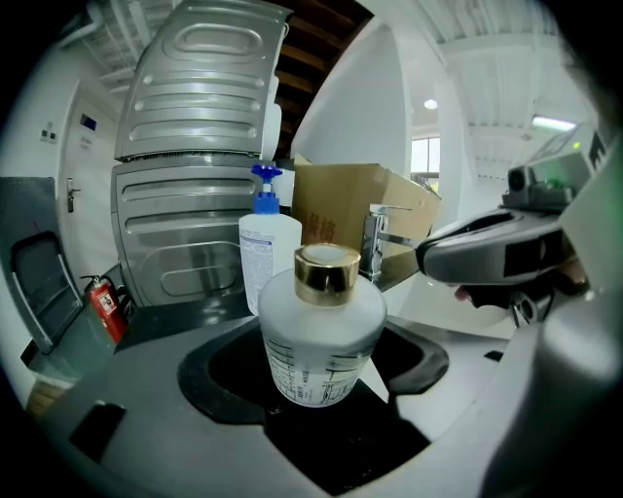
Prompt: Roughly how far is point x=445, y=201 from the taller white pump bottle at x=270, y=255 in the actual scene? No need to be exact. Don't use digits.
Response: one thousand seven hundred six millimetres

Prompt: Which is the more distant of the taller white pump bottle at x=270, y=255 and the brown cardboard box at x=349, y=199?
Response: the brown cardboard box

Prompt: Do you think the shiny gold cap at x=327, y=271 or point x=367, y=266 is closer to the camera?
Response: the shiny gold cap at x=327, y=271

